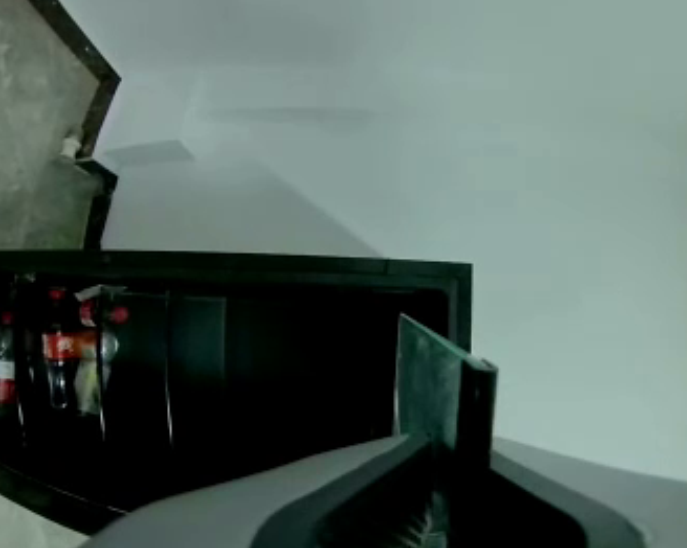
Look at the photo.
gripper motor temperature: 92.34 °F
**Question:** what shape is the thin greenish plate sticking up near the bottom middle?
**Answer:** flat and roughly rectangular

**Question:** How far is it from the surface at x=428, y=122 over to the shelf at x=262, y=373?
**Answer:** 72.6cm

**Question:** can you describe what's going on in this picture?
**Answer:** the camera looks into a dark, open cabinet or fridge set against pale walls. a few bottles with red caps are grouped on the left side, and the rest of the inside looks mostly empty and black. part of a gripper pokes in from the bottom.

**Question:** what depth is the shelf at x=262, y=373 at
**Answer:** 66.2cm

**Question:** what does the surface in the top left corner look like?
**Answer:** it's a greyish-brown surface with a mottled, uneven look.

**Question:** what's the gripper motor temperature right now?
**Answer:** 92.34 °f

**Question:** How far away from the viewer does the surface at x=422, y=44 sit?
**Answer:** 67.1cm

